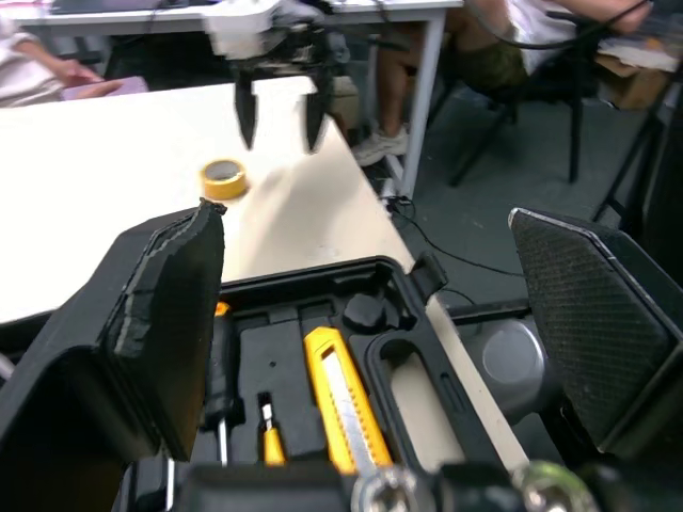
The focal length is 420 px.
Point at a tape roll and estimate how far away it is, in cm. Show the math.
Position in the image: (224, 176)
Edge pixels: (203, 183), (246, 175)
Size in pixels = sqrt((246 - 203)^2 + (183 - 175)^2) = 44 px
True size: about 4.6 cm
Distance = focal length * true size / size in pixels = 420 * 4.6 / 44 = 43.9 cm
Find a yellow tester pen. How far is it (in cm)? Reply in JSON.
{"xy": [359, 450], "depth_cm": 22.9}
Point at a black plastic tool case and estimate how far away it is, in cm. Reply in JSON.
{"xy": [279, 308], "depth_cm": 31.2}
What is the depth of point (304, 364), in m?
0.28
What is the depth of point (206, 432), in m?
0.24
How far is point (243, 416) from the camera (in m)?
0.25
